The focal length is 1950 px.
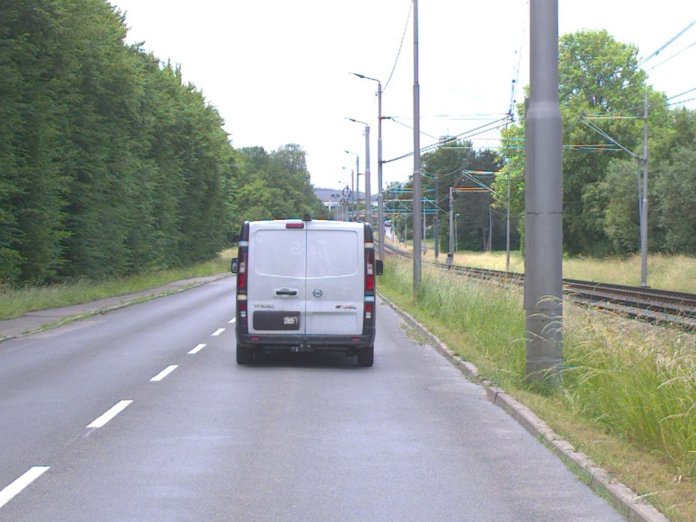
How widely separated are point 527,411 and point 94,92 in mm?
49631

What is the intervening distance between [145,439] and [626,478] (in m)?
4.73

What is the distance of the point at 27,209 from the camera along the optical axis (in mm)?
58423

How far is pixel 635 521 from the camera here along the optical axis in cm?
1122

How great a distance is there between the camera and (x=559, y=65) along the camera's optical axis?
2172cm

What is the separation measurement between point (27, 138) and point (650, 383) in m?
42.6

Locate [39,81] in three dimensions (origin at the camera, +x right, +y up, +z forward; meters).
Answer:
(-8.66, 4.99, 54.87)

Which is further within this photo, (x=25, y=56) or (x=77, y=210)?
(x=77, y=210)

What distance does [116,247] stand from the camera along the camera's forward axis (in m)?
72.3

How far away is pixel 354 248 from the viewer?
24880 millimetres

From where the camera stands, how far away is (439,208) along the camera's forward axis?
52468 mm

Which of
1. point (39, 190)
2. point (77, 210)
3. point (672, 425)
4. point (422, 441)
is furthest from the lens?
point (77, 210)

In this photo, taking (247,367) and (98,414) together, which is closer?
(98,414)

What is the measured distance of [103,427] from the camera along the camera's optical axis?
1700cm

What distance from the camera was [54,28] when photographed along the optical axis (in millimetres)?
56336

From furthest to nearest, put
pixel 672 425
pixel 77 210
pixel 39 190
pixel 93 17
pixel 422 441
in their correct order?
pixel 77 210
pixel 93 17
pixel 39 190
pixel 422 441
pixel 672 425

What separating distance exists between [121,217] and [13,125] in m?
25.7

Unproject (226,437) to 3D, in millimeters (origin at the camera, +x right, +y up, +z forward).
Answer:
(-1004, -1453, 16124)

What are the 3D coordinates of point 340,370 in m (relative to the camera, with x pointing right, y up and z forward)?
(-0.09, -1.43, 25.65)

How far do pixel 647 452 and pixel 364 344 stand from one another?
34.3ft

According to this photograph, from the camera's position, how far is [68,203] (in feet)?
198

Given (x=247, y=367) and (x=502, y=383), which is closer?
(x=502, y=383)

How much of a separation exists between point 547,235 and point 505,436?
5.69 metres
